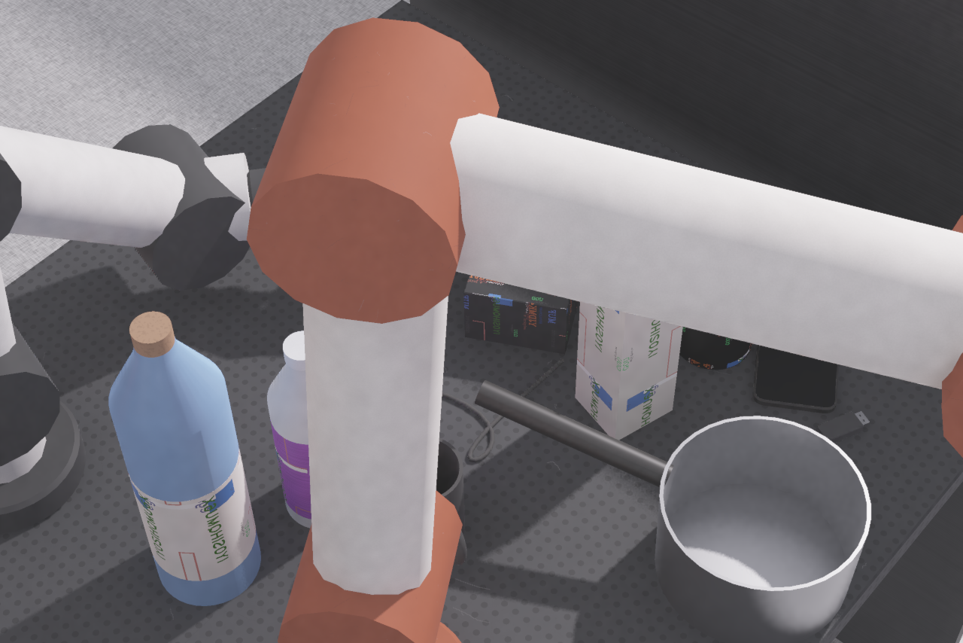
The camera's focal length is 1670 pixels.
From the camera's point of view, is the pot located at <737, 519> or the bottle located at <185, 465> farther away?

The pot

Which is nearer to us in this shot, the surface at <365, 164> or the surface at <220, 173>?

The surface at <365, 164>

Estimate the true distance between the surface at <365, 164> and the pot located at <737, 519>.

0.74 meters

